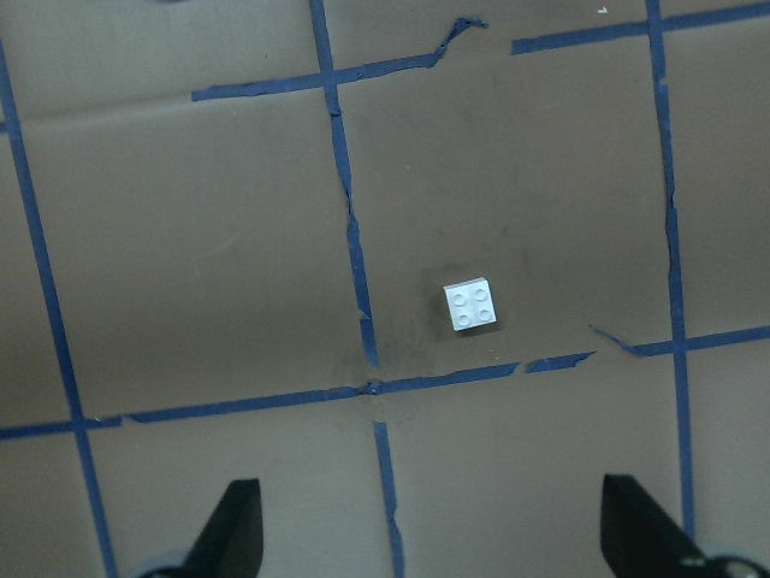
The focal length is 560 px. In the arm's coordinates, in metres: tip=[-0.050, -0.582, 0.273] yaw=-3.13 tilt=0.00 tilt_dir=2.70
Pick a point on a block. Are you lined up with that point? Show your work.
Block: at (469, 298)
Spot straight below the gripper: (404, 330)
Error right in the picture: about 0.048 m
Error up in the picture: about 0.027 m
Picture right, in the arm's axes = (cos(yaw), sin(yaw)) = (cos(-3.13), sin(-3.13)) = (-1.000, -0.012)
Picture up, in the arm's axes = (-sin(yaw), cos(yaw)) = (0.012, -1.000)
Move = error right * picture right + error up * picture up = 0.048 * (-1.000, -0.012) + 0.027 * (0.012, -1.000) = (-0.048, -0.028) m
Goal = tip + move = (-0.050, -0.582) + (-0.048, -0.028) = (-0.098, -0.610) m
Distance to move = sqrt((-0.048)^2 + (-0.028)^2) = 0.056 m
Lined up (within 0.02 m)? 0.056 >= 0.02, so no
